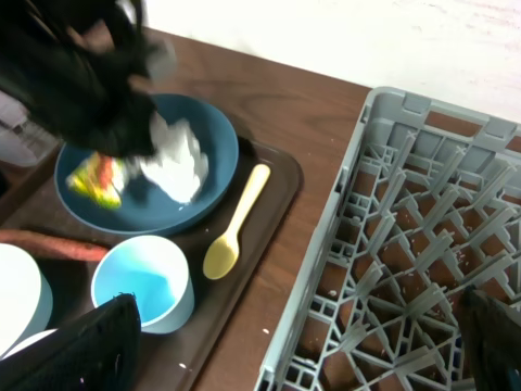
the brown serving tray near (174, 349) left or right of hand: Left
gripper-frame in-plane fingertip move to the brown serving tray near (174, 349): Left by 11.5 centimeters, down by 20.4 centimeters
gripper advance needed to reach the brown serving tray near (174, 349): 17.2 centimeters
